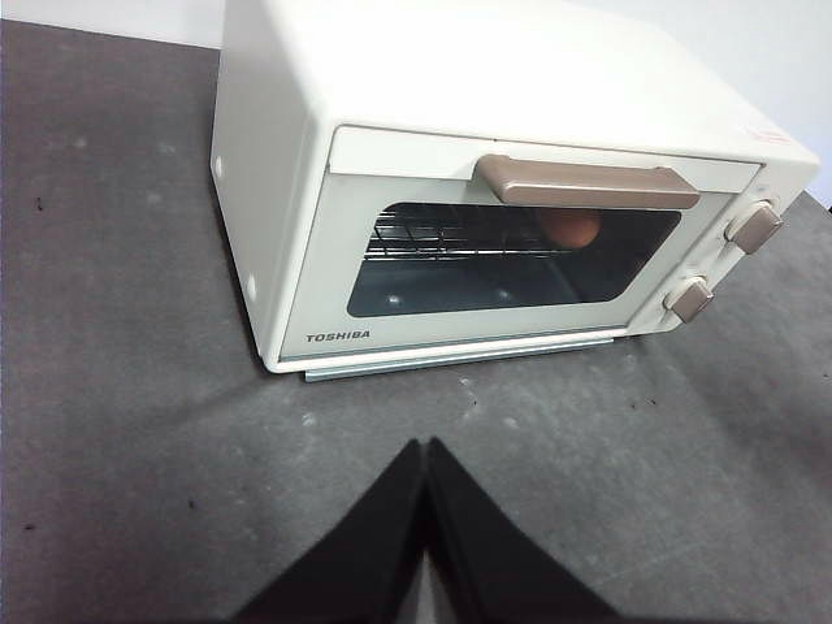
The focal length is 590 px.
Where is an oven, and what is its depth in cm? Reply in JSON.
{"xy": [508, 195], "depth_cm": 27.5}
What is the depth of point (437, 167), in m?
0.278
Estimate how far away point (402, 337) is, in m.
0.386
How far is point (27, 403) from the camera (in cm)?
32.4
